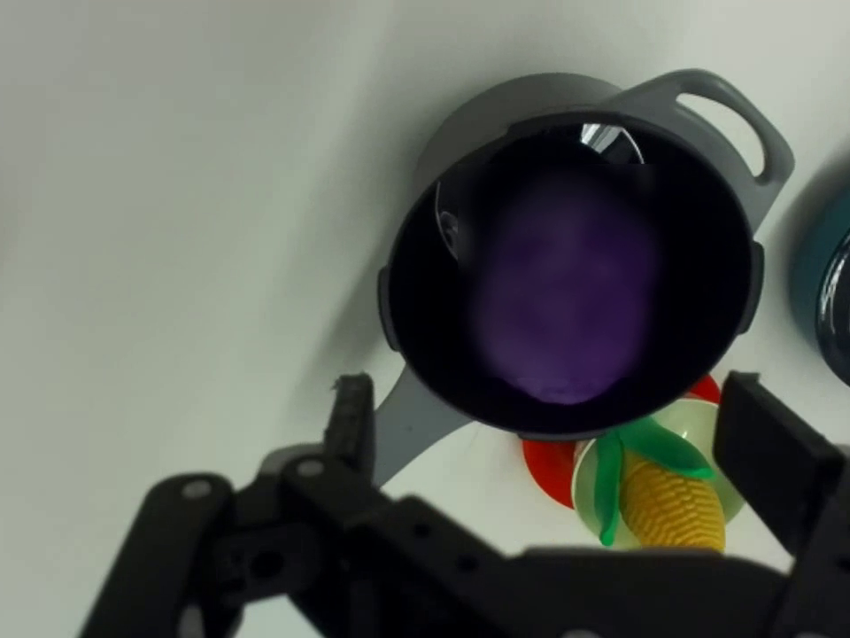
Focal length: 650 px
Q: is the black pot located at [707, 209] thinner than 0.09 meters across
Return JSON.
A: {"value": false}
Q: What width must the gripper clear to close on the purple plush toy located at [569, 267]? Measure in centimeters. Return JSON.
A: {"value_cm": 5.8}
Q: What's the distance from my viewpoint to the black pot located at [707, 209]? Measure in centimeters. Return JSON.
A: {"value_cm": 20.4}
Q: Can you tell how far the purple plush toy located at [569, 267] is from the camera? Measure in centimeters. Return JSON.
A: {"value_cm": 21.5}
